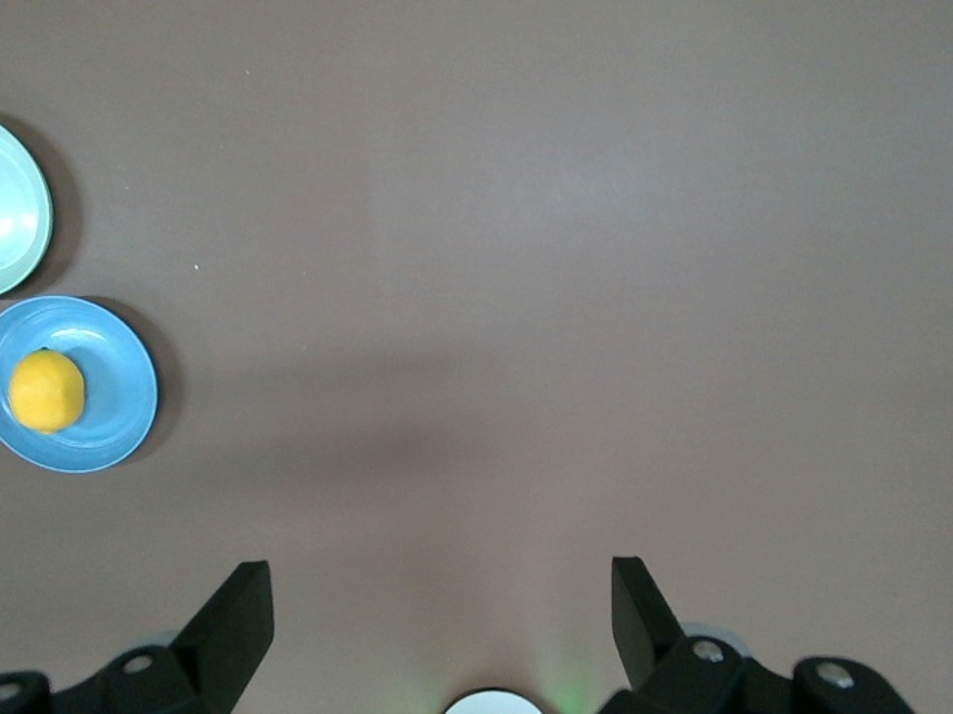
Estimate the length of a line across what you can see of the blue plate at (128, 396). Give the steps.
True size: about 19.7 cm
Edge pixels: (78, 298), (78, 472)
Size in pixels = 472 - 298 = 174 px
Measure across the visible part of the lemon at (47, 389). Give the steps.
True size: about 8.8 cm
Edge pixels: (47, 350), (47, 433)
Size in pixels = 433 - 350 = 83 px
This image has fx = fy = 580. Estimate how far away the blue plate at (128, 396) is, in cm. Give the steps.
Distance from the camera = focal length * true size / size in pixels = 580 * 19.7 / 174 = 65.7 cm
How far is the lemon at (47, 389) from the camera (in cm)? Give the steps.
Distance from the camera = focal length * true size / size in pixels = 580 * 8.8 / 83 = 61.5 cm
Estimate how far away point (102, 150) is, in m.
0.604
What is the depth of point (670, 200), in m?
0.610
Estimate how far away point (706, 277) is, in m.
0.624
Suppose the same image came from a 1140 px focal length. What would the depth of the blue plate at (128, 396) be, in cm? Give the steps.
Distance from the camera = focal length * true size / size in pixels = 1140 * 19.7 / 174 = 129.1 cm
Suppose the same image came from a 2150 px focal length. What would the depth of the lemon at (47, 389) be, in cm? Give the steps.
Distance from the camera = focal length * true size / size in pixels = 2150 * 8.8 / 83 = 228.0 cm
